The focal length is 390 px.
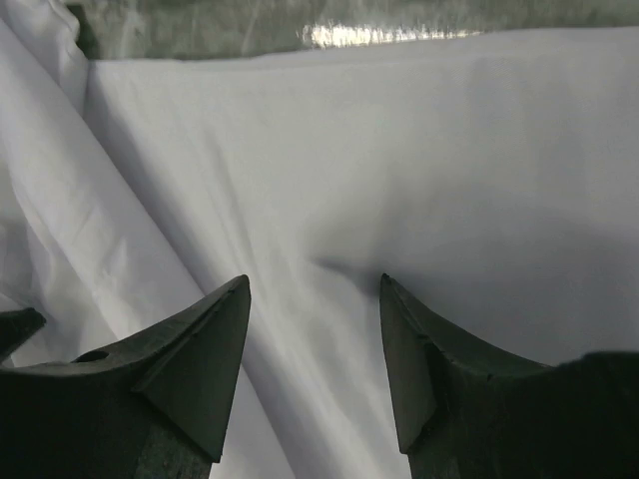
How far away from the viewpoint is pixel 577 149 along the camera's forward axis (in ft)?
0.335

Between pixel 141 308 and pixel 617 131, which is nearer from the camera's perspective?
pixel 617 131

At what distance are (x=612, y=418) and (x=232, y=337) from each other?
10.5cm

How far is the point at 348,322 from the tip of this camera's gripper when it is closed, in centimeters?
2.5

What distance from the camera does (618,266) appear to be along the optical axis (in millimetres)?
106

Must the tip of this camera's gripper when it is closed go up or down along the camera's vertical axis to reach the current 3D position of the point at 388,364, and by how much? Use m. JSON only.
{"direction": "down", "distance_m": 0.022}

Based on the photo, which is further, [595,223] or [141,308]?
[141,308]

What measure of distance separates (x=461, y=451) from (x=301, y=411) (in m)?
0.146

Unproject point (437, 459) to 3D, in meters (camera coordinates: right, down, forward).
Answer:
(0.021, 0.042, 0.073)

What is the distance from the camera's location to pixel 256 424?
202 millimetres

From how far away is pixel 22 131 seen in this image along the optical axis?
201 mm

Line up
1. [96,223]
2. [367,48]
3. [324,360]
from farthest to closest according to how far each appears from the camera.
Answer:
1. [96,223]
2. [324,360]
3. [367,48]

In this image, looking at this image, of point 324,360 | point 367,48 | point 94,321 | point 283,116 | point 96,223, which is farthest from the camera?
point 94,321

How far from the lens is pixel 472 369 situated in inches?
2.45

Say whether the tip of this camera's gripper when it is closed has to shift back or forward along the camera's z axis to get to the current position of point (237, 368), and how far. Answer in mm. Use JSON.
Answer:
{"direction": "back", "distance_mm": 21}

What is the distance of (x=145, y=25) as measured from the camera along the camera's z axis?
169 mm

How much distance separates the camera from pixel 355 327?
16.0cm

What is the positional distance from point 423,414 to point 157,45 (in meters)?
0.177

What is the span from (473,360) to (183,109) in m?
0.159

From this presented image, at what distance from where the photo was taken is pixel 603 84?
0.095m

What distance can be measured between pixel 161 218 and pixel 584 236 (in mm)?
191

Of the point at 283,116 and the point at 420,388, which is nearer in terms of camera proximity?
the point at 420,388

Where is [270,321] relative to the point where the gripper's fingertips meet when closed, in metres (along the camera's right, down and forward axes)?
(-0.021, 0.021, 0.032)

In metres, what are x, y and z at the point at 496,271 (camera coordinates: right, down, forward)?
(0.054, 0.011, 0.124)

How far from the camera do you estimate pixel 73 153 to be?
0.657 feet

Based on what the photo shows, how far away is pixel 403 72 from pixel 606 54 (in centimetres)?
5.1

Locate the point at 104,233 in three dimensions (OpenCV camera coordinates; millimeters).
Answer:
(-112, -2, 196)
